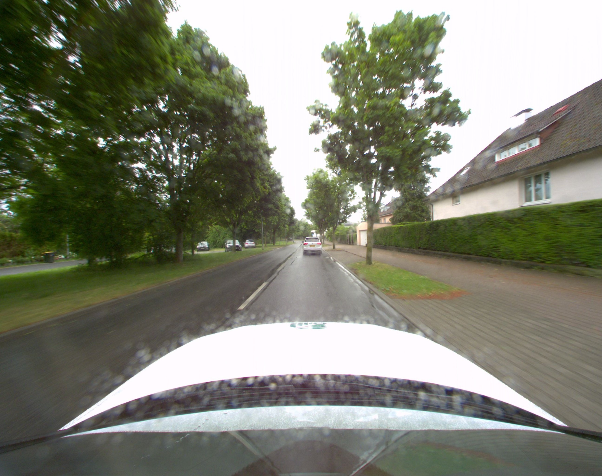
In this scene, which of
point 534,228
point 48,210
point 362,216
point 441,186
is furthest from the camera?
point 362,216

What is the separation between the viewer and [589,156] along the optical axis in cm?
1042

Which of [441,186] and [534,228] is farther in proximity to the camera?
[441,186]

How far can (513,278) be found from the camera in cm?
638

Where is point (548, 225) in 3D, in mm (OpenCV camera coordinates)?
(7488, -331, 6936)

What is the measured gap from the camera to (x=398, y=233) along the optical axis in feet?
61.1

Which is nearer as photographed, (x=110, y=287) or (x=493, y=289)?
(x=493, y=289)

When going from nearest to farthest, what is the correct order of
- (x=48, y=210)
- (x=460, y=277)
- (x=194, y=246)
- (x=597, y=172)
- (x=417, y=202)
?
(x=460, y=277), (x=597, y=172), (x=48, y=210), (x=194, y=246), (x=417, y=202)

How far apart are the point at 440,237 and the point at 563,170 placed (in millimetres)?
6614

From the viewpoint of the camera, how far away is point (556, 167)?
1181 cm

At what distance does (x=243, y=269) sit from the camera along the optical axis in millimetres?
11095

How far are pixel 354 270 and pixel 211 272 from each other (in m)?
6.64

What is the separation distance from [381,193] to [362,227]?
22589 millimetres

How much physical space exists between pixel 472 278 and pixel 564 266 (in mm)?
2582

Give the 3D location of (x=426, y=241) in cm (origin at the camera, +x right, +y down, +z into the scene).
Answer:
(767, 32, 1418)

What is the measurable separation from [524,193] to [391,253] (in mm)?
8568

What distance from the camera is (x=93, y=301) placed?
5.35 meters

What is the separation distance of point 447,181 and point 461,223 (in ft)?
47.4

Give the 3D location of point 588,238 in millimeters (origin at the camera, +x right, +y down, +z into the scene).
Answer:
(7446, 40, 5925)

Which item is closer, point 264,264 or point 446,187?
point 264,264

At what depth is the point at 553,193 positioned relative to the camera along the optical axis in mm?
11978

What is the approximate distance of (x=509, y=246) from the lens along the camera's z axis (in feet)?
27.2

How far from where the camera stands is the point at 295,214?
53241 millimetres
